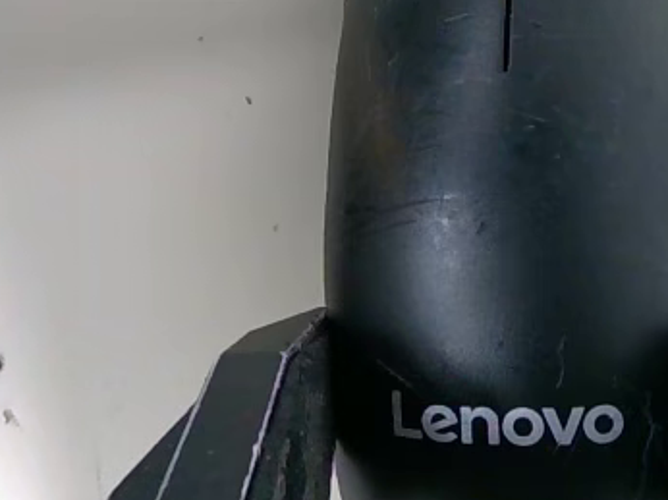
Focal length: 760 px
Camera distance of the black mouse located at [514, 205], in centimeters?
8.3 cm
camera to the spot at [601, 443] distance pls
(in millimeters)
78 mm
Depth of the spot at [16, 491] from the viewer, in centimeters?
15.3 cm
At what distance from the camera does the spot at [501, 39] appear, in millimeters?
89 mm
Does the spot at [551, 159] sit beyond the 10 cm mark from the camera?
no
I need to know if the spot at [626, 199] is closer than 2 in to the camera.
no
